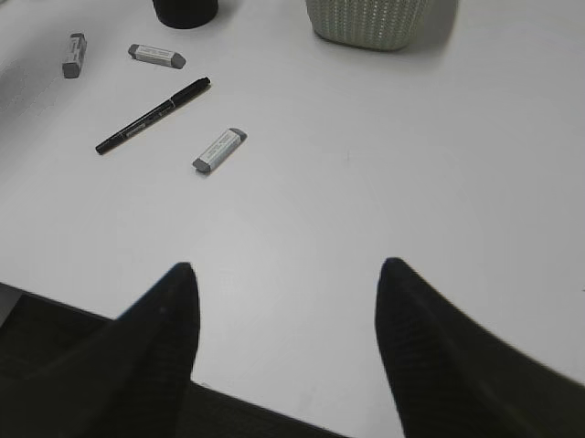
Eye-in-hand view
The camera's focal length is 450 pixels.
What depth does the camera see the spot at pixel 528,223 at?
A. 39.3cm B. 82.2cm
A
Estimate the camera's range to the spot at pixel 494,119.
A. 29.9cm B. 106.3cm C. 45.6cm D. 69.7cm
C
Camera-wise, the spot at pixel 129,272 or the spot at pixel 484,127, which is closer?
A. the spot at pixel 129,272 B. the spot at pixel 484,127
A
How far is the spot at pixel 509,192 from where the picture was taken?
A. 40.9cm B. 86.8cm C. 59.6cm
A
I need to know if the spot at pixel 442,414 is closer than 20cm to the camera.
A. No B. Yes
B
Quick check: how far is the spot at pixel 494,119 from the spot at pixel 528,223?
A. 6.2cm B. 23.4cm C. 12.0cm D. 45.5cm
C
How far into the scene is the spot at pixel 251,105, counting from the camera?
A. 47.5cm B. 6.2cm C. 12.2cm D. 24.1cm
A
